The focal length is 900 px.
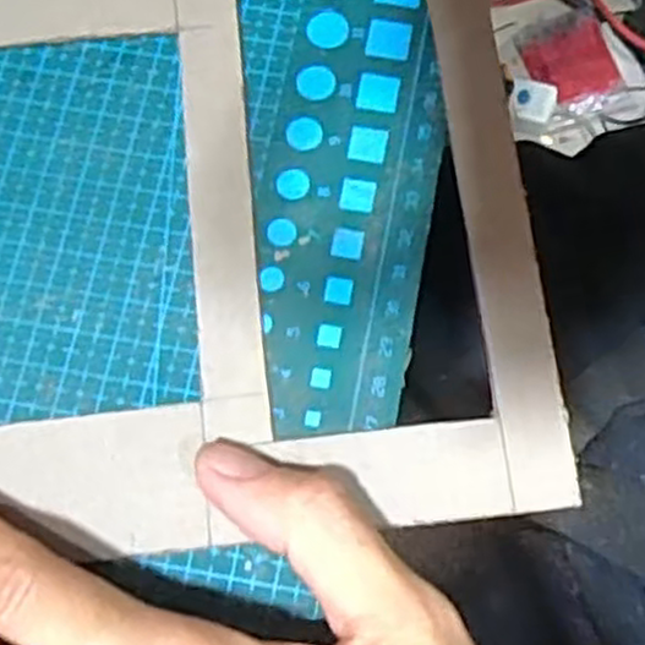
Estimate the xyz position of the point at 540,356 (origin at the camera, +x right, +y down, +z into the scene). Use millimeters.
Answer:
(52, 8, 213)

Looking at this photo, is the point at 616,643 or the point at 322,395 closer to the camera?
the point at 322,395

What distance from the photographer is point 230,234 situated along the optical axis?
0.225m

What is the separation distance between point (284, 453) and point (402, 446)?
1.07 inches

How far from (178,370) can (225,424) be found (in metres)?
0.019

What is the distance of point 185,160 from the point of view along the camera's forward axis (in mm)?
236

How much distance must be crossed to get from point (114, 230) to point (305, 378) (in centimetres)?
6.3

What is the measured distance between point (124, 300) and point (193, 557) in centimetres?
6.5

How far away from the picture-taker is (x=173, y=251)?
0.229 meters

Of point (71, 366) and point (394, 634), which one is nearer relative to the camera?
point (394, 634)

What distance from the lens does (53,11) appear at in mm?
249

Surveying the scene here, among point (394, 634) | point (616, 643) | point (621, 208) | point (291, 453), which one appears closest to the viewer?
point (394, 634)

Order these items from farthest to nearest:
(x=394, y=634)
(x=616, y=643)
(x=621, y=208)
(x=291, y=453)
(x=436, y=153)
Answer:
(x=621, y=208) > (x=616, y=643) > (x=436, y=153) > (x=291, y=453) > (x=394, y=634)

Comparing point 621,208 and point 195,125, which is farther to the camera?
point 621,208

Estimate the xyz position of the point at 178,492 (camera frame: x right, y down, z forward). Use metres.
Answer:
(-0.033, 0.039, 0.206)

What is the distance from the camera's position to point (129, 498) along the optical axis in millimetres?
206

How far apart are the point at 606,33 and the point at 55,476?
1.094m

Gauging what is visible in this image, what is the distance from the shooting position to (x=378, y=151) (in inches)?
9.28

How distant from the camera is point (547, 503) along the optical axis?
202mm

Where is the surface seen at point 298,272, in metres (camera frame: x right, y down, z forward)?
(-0.006, -0.013, 0.225)

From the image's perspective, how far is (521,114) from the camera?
1.076 metres

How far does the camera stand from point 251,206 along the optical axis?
0.754 ft

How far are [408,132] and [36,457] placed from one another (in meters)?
0.123
